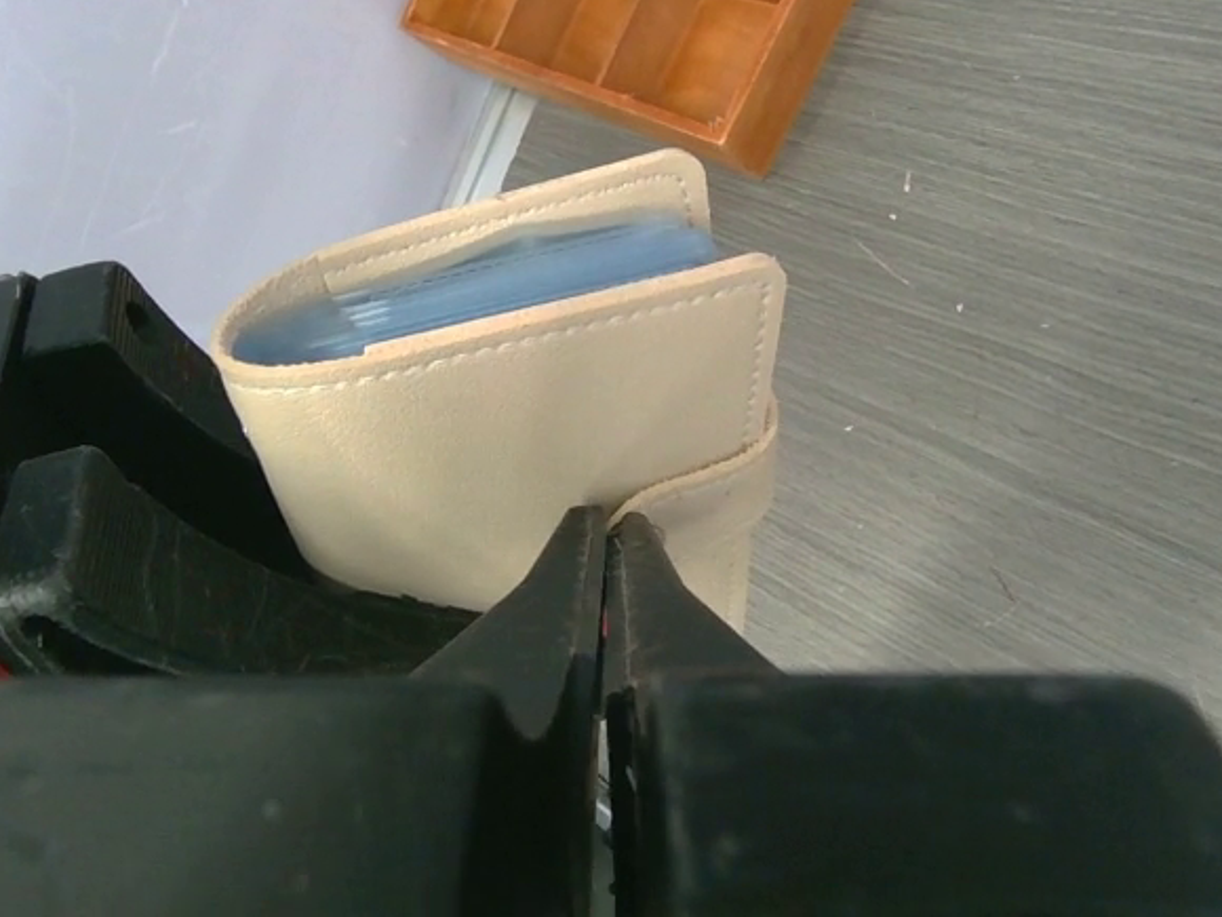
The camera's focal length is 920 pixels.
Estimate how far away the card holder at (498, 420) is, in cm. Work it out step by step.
Real span: about 7.6 cm
Edge pixels: (213, 356), (772, 392)
Apparent span = sqrt((772 - 213)^2 + (392 - 356)^2) = 560 px
Depth = focal length * real span / apparent span = 920 * 7.6 / 560 = 12.5 cm
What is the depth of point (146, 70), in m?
0.473
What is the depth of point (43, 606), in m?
0.098
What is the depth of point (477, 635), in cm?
9.2
